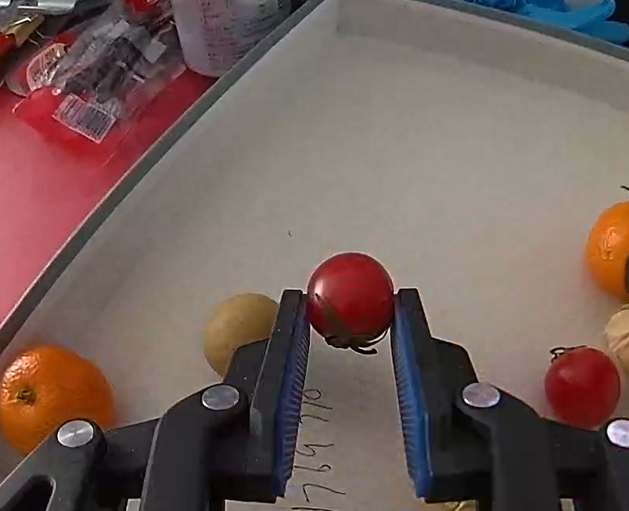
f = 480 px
### What's the camera's distance to the tray located at column 516, row 89? Tell me briefly.
I'd estimate 21.9cm.

### Give me the depth of the cherry tomato located at column 350, row 296. Tell me briefly.
I'd say 11.2cm.

### Quick one: the yellow-green fruit located at column 235, row 329 or the spot at column 16, row 219, which is farther out from the camera? Tell me briefly.
The spot at column 16, row 219 is further away.

### what depth is the orange located at column 52, row 394 at
Tell me briefly.
Close to 11.3cm.

